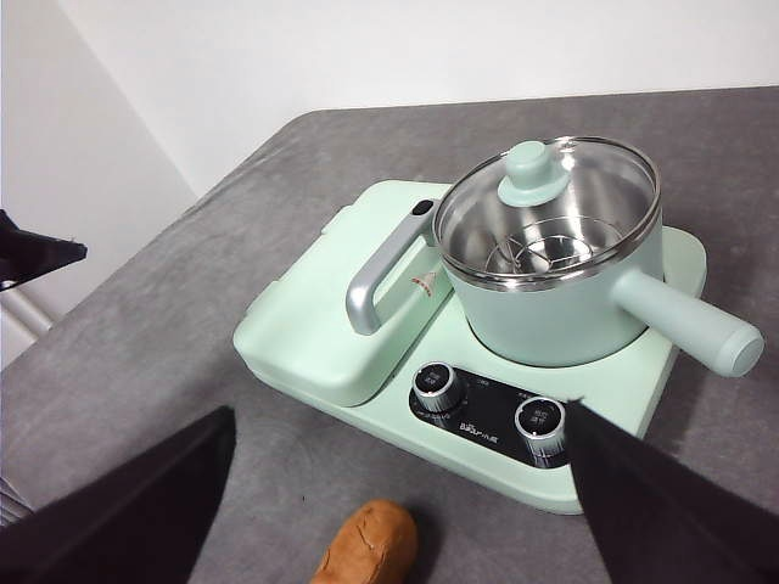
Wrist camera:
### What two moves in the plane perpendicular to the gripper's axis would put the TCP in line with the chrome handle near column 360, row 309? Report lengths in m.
0.031 metres to the left, 0.099 metres down

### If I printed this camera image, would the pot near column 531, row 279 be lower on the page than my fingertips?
no

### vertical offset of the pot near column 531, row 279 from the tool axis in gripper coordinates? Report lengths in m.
0.047 metres down

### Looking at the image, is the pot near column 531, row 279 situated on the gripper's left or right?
right

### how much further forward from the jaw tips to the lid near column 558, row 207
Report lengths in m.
0.286 metres

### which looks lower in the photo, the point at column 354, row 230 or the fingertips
the fingertips

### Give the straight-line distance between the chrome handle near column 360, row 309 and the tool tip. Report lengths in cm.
31.2 centimetres

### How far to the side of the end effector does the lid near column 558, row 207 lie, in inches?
4.5 inches to the right

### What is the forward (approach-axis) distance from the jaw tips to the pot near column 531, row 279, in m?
0.221 metres

